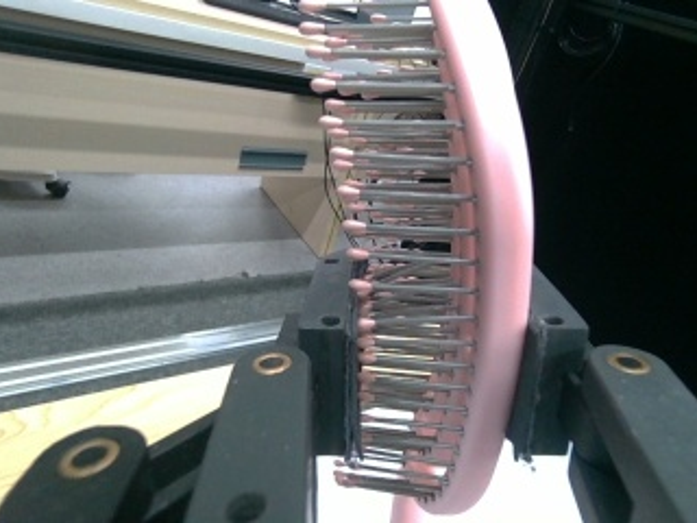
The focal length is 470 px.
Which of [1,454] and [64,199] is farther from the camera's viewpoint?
[64,199]

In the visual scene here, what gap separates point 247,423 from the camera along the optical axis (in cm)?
6.1

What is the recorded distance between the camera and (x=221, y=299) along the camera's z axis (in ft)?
4.705

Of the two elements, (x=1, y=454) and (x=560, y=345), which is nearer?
(x=560, y=345)

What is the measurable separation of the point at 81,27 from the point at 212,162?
1.525 feet

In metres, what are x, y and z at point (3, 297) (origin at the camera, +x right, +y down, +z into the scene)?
(-0.862, 0.090, 1.216)

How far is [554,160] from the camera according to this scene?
1.301 metres

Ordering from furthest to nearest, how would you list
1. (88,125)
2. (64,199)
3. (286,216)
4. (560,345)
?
(286,216), (64,199), (88,125), (560,345)

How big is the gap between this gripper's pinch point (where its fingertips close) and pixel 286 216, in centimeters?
183.5

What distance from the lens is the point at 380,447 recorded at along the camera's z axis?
0.320 feet

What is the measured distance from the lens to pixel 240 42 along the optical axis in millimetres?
1120

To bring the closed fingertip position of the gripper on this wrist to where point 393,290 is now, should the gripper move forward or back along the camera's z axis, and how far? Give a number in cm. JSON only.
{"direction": "back", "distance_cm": 2.1}

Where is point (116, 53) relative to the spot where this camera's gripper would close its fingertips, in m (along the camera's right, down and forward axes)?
(-0.398, -0.352, 0.683)

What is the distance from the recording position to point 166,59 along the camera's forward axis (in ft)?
2.754

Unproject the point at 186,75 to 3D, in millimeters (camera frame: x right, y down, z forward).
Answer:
(-289, -333, 855)

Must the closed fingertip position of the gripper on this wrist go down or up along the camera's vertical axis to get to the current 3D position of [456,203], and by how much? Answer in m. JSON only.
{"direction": "up", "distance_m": 0.017}

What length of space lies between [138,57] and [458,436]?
901 mm

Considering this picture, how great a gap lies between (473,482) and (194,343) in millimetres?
1256

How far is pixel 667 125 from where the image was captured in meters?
1.050

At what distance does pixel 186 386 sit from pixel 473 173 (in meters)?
0.372

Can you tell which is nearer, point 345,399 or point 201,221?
point 345,399

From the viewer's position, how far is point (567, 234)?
1.286 meters

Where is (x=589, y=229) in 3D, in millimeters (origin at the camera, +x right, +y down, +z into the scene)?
(645, -84, 1231)

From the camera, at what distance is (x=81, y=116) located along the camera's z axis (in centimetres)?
112.9

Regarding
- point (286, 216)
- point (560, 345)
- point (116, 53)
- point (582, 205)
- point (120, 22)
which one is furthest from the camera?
point (286, 216)

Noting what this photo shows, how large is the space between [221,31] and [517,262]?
3.866 ft

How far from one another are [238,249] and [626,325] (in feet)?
3.982
